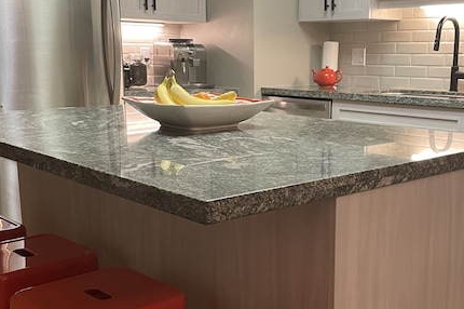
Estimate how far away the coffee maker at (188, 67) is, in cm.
464.8
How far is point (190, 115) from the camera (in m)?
1.777
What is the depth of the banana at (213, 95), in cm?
196.5
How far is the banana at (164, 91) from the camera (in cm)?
183.7
